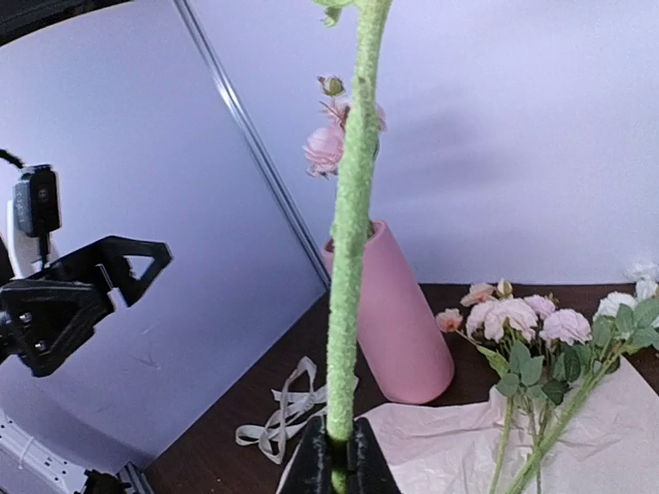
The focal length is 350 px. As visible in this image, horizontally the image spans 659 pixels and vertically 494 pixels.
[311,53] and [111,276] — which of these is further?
[311,53]

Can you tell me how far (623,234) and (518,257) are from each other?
20.8 cm

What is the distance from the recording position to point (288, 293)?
36.89 inches

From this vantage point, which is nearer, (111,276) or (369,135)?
(369,135)

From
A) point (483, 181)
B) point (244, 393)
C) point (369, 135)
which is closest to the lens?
point (369, 135)

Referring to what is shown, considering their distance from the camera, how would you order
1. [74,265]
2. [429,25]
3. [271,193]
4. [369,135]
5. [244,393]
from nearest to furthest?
[369,135]
[74,265]
[429,25]
[244,393]
[271,193]

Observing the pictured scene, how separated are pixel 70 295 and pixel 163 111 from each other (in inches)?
26.72

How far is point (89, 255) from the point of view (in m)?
0.252

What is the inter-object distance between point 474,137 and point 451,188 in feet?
0.369

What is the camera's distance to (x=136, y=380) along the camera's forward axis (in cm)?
64.1

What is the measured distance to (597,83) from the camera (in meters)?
0.356

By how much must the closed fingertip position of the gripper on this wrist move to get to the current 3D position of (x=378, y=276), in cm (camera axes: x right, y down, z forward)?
(4.9, -1.8, 30.9)

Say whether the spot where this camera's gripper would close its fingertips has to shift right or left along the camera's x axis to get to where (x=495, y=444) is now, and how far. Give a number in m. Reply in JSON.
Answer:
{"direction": "right", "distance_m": 0.191}

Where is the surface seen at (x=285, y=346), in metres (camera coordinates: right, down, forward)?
(-0.113, 0.237, 0.788)

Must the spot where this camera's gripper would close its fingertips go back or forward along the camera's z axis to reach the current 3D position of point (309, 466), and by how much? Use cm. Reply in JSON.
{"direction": "back", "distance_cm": 2.7}

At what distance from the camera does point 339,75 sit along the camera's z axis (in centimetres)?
62.3

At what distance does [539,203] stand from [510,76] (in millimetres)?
214

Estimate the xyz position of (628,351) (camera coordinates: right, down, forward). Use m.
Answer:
(0.403, 0.146, 0.344)

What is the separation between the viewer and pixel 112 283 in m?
0.276

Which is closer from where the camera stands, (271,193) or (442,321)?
(442,321)

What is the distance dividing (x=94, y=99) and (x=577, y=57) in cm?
89.4

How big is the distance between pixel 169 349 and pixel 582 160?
0.876 metres

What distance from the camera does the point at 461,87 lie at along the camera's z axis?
1.635ft

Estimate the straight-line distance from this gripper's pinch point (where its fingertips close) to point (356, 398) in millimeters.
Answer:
500

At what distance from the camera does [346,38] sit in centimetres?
56.6

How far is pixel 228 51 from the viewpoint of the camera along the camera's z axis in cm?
75.6

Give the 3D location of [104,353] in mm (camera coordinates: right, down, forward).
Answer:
(-482, 228, 600)
